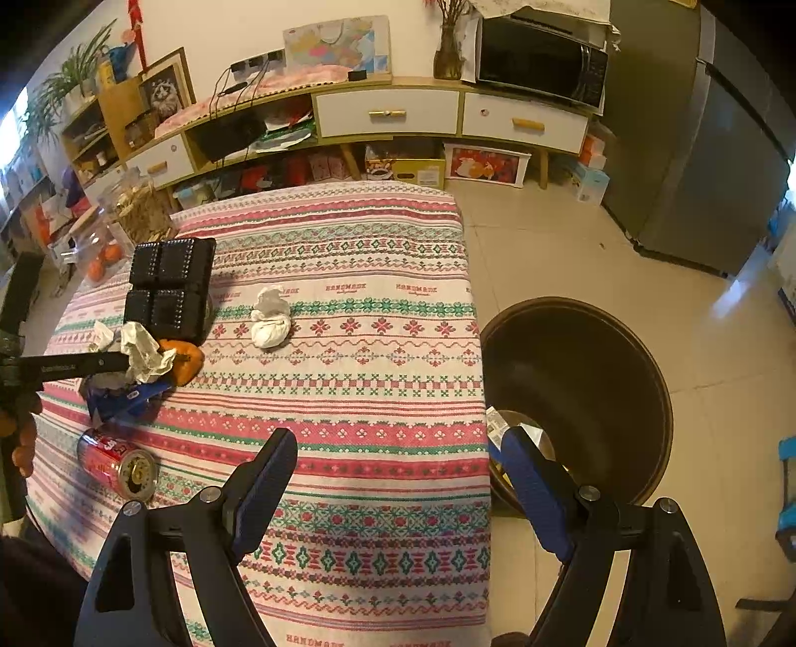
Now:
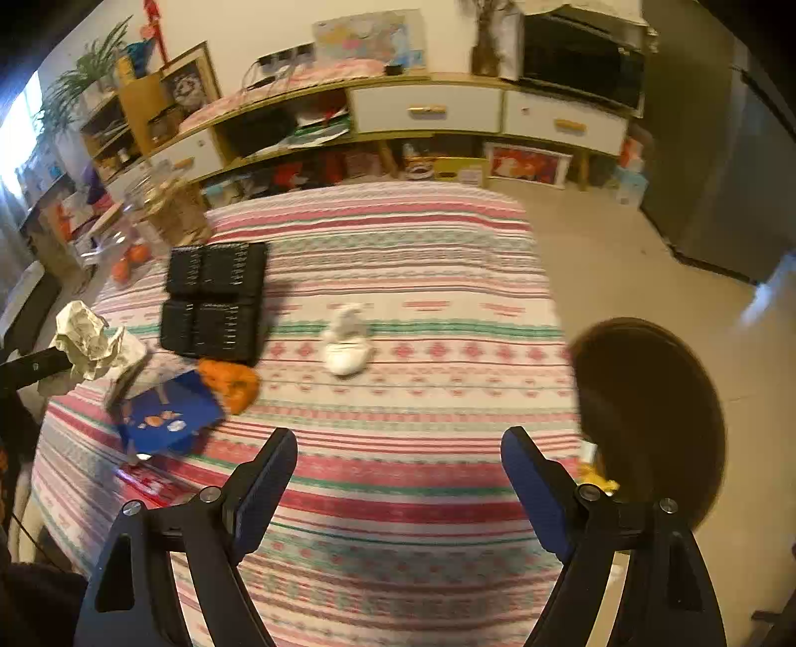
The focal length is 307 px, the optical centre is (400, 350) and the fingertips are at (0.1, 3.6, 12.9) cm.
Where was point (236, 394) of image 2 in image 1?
[182, 367]
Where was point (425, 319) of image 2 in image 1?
[343, 300]
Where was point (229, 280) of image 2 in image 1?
[179, 270]
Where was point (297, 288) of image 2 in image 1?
[240, 278]
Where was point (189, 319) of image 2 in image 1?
[147, 306]
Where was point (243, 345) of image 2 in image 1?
[188, 325]
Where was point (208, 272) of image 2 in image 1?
[163, 264]
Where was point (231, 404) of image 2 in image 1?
[177, 376]
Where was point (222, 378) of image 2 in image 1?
[171, 354]
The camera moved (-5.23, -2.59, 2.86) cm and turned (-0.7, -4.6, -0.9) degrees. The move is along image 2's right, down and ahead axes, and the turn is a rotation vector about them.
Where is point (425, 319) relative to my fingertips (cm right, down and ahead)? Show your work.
In image 1: (343, 300)
Lens distortion: small
Without the rotation = (343, 300) rotated by (0.7, 4.6, 0.9) degrees = (369, 296)
Shift in x = 369 - 425 = -56 px
Pixels from centre = 369 - 400 = -31 px
Depth = (focal length * move right - pixels from centre * move ahead) / shift = (307 * (-5.23) - (-31) * 2.86) / (-56) = (-1605.61 - (-88.66)) / (-56) = -1516.95 / (-56) = 27.1 cm
Right of the camera = (x - centre x) * depth / focal length = (425 - 400) * 27.1 / 307 = 2.2 cm
Down from the camera = (y - centre y) * depth / focal length = (319 - 350) * 27.1 / 307 = -2.7 cm
Offset = (right, down, depth) - fingertips = (2.2, -2.7, 27.1) - (0.1, 3.6, 12.9) = (2.1, -6.3, 14.2) cm
If I closed now, would that point be between the fingertips? no
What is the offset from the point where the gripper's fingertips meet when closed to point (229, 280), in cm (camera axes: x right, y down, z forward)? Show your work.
In image 1: (179, 270)
Lens distortion: too large to triangulate
Depth: about 22.2 cm
Right of the camera: about -14.2 cm
Down from the camera: about -5.9 cm
Offset = (right, down, depth) - fingertips = (-14.2, -5.9, 22.2) - (0.1, 3.6, 12.9) = (-14.3, -9.5, 9.3) cm
If I closed now, would that point be between the fingertips? no
